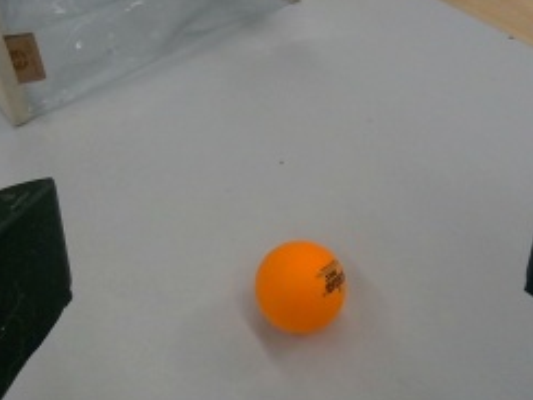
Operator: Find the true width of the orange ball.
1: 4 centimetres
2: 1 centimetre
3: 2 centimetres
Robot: 1
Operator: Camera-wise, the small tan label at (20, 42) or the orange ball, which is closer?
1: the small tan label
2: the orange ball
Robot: 2
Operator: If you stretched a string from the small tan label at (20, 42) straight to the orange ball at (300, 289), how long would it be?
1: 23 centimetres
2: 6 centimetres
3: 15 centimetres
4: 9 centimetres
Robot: 1
